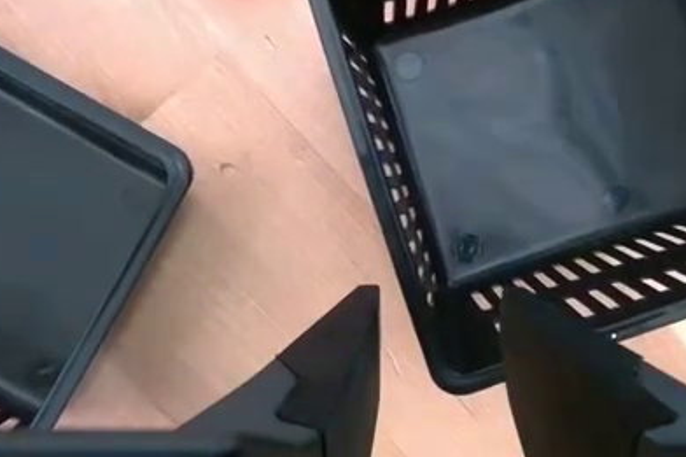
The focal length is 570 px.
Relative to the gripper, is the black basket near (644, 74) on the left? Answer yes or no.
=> No
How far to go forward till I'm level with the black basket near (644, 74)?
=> 94 mm
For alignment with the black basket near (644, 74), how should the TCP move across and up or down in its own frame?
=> Right 71 mm / up 33 mm
